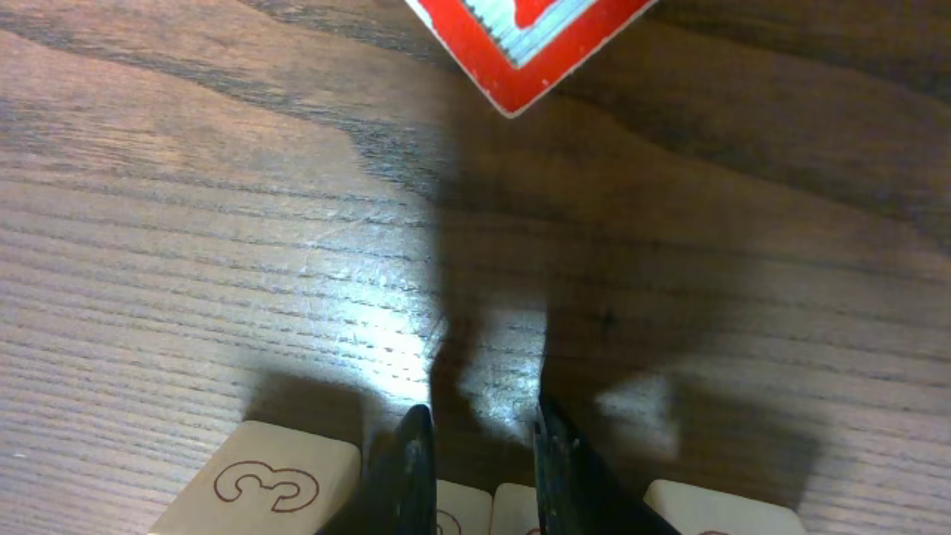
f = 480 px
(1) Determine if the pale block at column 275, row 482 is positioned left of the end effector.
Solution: yep
